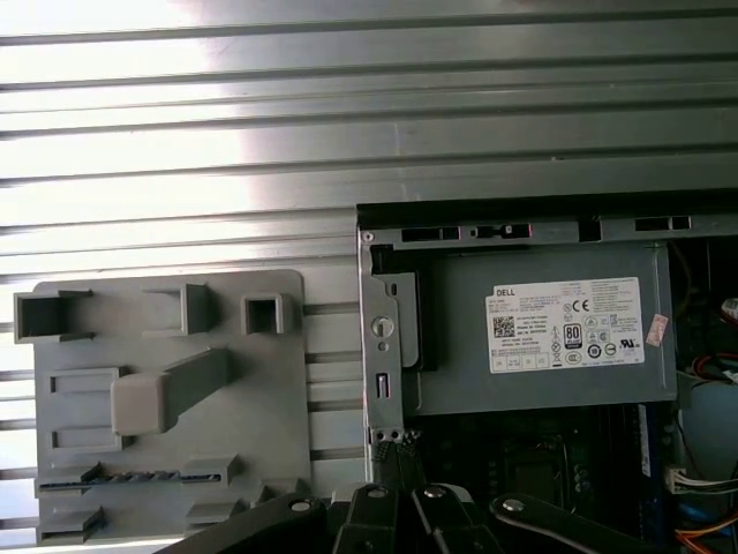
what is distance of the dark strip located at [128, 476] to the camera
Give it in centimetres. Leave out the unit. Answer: 35.9
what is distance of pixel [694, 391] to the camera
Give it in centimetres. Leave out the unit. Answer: 37.7
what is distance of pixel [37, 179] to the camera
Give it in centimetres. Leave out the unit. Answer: 37.9
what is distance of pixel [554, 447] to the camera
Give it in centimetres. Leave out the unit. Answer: 36.0
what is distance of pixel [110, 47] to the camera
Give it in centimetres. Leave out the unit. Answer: 38.2
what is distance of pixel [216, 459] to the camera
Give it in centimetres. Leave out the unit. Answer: 36.2
